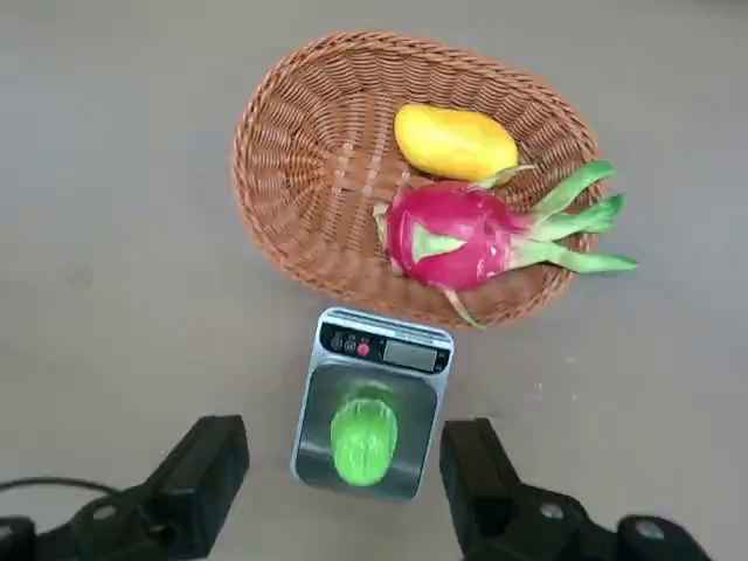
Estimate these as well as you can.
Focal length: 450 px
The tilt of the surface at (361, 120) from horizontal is 5 deg.
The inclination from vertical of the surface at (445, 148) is 74 deg.
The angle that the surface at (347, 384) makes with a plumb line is 83 deg.
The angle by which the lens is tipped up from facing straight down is 7 deg.
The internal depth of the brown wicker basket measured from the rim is 2.3 in.
